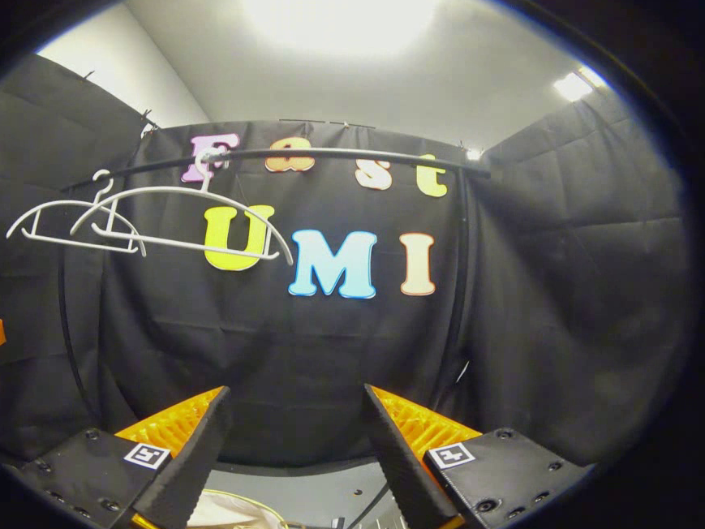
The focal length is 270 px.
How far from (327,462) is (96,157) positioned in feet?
6.38

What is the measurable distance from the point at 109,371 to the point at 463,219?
5.823 feet

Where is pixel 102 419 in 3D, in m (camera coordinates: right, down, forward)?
(-0.988, 0.736, 0.488)

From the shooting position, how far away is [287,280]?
0.95 meters

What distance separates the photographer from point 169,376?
0.75m

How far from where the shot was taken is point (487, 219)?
3.516ft

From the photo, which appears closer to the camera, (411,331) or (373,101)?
(411,331)

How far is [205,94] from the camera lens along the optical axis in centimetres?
179.4

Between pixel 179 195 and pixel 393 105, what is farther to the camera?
pixel 393 105

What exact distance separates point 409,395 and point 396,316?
1.321 ft

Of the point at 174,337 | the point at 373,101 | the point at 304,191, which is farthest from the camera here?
the point at 373,101

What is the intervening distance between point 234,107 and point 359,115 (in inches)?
52.41

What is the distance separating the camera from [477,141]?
8.102 ft

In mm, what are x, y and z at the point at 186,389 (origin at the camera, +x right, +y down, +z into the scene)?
(-626, 558, 756)

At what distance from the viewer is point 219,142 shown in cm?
100.6

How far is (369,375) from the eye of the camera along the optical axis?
94.9 centimetres

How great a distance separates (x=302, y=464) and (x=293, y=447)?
0.15m

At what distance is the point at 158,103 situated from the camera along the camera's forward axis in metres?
1.32

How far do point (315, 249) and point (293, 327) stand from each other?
0.35 metres

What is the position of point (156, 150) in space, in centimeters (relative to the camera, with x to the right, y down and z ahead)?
(-95.4, -70.8, 93.2)

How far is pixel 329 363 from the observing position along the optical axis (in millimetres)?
927

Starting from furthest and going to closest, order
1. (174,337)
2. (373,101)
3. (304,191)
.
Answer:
(373,101)
(304,191)
(174,337)

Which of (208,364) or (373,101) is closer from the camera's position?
(208,364)
